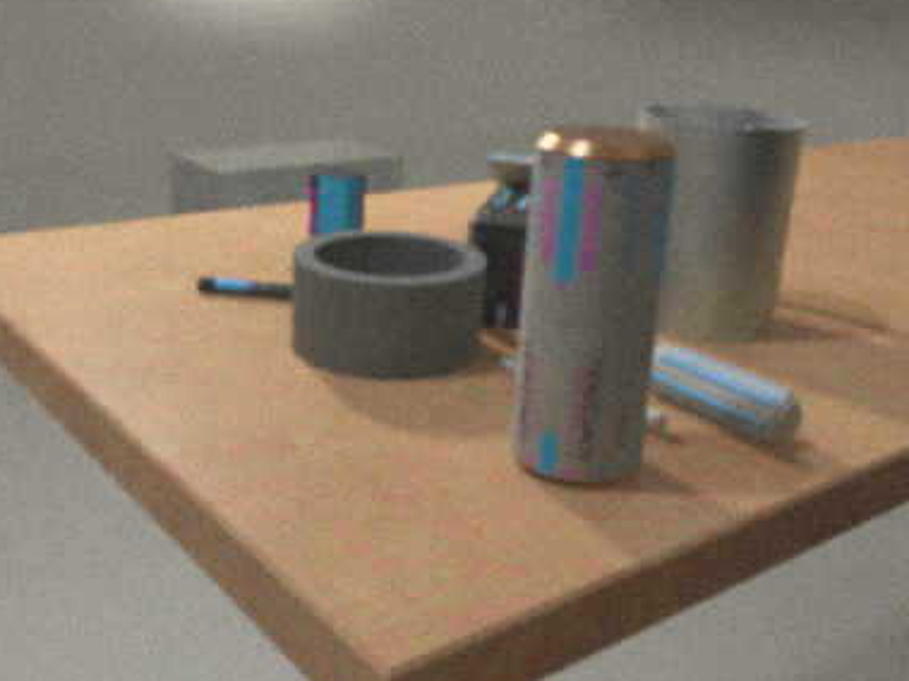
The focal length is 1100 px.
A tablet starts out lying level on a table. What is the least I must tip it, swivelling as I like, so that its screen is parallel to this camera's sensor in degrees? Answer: About 70°
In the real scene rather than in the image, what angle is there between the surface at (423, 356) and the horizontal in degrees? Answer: About 90°
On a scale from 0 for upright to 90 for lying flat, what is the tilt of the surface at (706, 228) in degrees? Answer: About 1°
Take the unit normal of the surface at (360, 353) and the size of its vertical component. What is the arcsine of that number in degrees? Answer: About 0°
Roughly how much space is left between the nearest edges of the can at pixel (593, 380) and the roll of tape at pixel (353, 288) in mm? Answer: About 73 millimeters
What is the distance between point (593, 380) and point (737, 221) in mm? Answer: About 201 millimeters
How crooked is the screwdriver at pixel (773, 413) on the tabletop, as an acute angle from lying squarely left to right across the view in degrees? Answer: About 52°
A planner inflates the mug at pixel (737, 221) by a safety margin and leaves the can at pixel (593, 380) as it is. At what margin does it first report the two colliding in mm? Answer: About 142 millimeters
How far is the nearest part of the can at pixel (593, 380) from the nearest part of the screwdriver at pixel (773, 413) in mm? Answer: About 49 millimeters
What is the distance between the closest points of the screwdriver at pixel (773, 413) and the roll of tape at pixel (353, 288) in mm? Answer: About 46 millimeters
